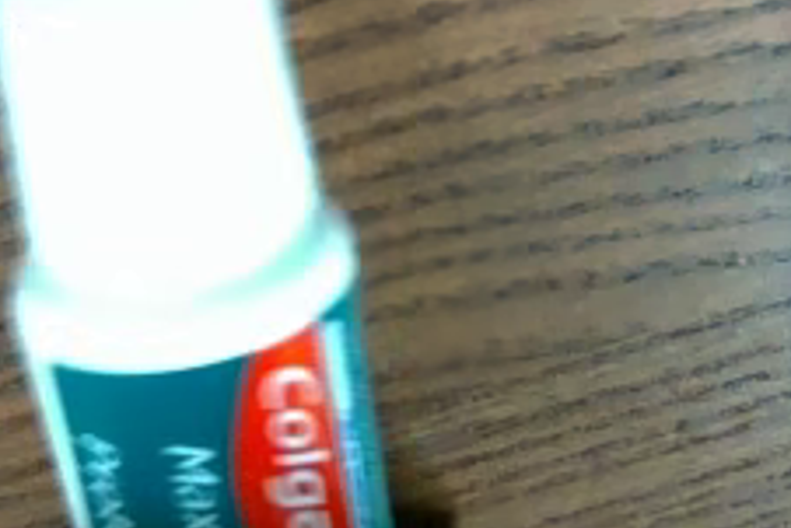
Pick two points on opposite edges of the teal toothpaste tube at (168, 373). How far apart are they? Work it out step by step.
True size ≈ 2.3 cm
Opposite edges: (35, 394), (357, 345)
Apparent size = √((357 - 35)² + (394 - 345)²) = 326 px
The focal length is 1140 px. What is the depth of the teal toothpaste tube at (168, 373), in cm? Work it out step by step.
Distance from the camera = focal length · true size / apparent size = 1140 · 2.3 / 326 = 8.0 cm
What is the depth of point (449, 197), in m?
0.085
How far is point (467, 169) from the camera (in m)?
0.085
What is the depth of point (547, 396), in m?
0.092
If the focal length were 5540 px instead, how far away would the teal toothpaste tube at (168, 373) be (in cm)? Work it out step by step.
Distance from the camera = focal length · true size / apparent size = 5540 · 2.3 / 326 = 39.1 cm
